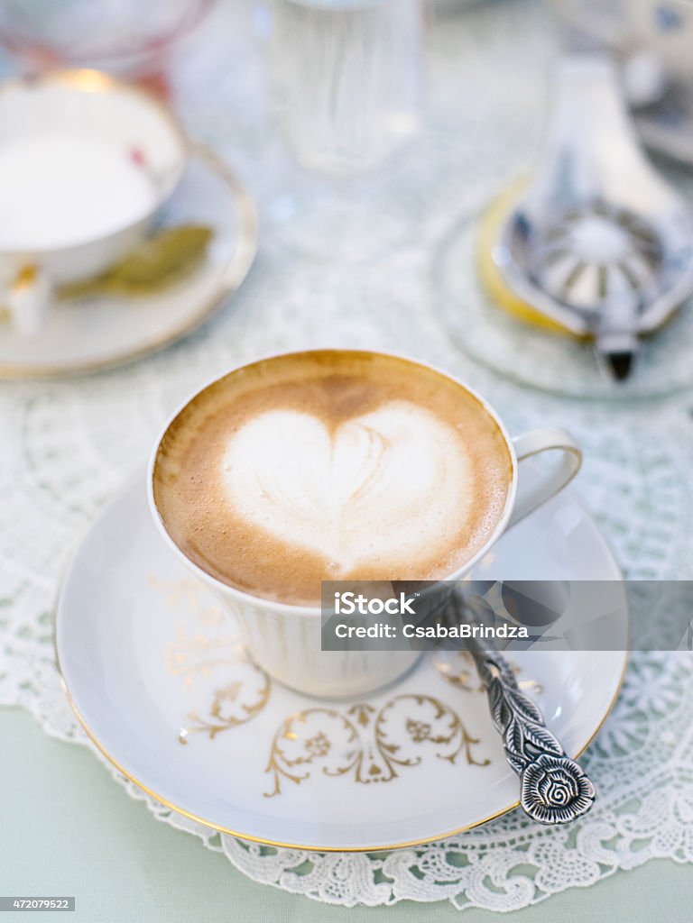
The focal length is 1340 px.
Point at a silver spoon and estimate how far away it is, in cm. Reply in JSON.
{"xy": [529, 740], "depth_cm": 32.2}
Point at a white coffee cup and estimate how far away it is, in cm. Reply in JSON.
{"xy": [302, 625], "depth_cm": 31.4}
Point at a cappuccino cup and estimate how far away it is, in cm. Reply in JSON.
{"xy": [339, 494], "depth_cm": 33.3}
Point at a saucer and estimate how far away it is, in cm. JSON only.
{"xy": [300, 740], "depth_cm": 33.5}
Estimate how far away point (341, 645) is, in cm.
32.3
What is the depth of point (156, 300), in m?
0.45
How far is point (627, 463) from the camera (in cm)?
40.8
